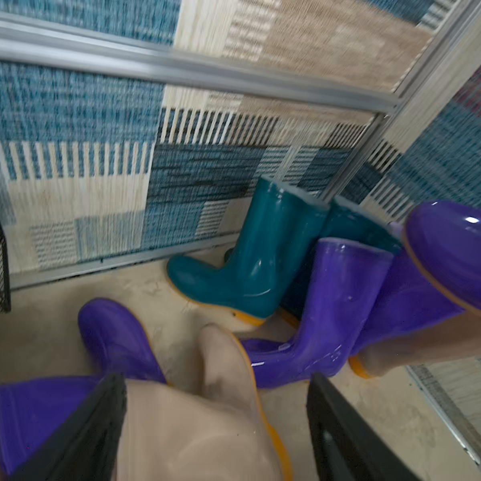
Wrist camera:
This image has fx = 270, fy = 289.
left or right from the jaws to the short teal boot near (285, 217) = right
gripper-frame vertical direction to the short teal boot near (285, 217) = down
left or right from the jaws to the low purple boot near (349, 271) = right
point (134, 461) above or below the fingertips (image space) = below
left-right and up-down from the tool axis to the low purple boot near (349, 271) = 0.227 meters right and 0.177 meters down
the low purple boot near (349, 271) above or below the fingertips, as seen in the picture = above
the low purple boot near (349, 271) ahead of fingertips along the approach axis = 0.324 meters
